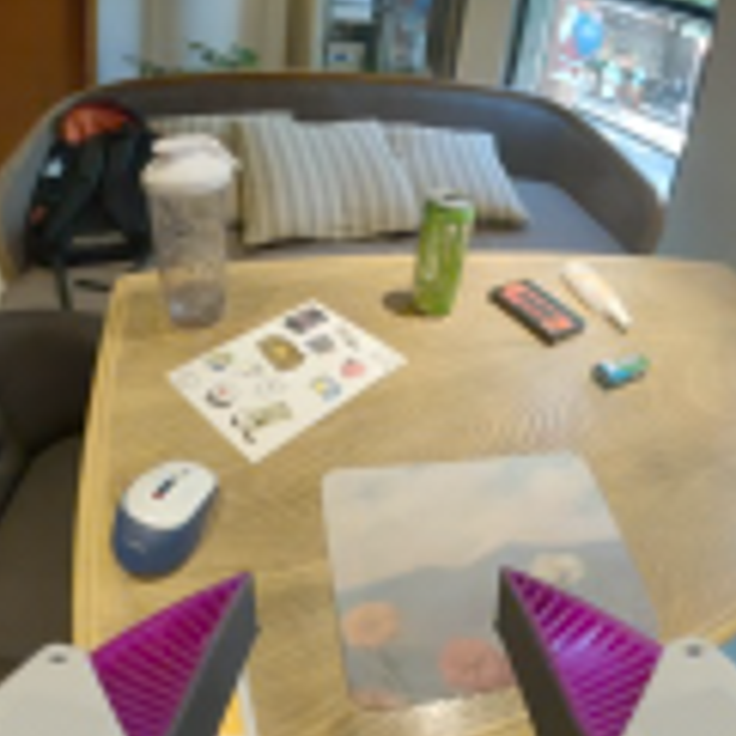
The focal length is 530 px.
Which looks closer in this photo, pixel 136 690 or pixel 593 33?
pixel 136 690

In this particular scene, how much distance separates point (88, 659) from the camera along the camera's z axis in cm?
9.1

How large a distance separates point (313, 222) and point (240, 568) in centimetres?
102.0

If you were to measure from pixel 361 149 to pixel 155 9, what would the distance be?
1868 mm

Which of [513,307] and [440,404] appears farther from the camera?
[513,307]

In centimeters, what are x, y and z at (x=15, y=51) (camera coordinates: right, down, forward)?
(-195.0, -176.6, 202.8)

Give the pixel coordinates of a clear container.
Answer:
[191,228]

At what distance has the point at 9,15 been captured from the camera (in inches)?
73.45

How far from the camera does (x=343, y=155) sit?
1.365m

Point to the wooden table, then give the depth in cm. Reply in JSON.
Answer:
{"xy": [720, 459], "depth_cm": 50.8}

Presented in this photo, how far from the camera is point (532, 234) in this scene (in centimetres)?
137.9

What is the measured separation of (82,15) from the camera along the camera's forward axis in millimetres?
2087

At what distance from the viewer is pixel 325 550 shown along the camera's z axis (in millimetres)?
401

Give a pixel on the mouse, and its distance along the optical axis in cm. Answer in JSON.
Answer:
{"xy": [161, 495], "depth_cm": 39.1}

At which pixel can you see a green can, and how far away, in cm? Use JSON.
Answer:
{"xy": [440, 258], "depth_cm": 61.3}

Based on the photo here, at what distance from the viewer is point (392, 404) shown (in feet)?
1.752

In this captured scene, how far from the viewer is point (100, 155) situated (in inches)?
47.94

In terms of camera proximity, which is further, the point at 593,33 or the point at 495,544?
the point at 593,33

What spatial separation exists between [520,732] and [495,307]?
1.731 feet

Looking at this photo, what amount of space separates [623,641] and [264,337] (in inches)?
21.14

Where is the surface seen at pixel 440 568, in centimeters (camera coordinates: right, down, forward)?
(5.7, 15.6, 39.3)

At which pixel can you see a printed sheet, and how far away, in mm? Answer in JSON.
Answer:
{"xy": [282, 380], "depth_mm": 546}
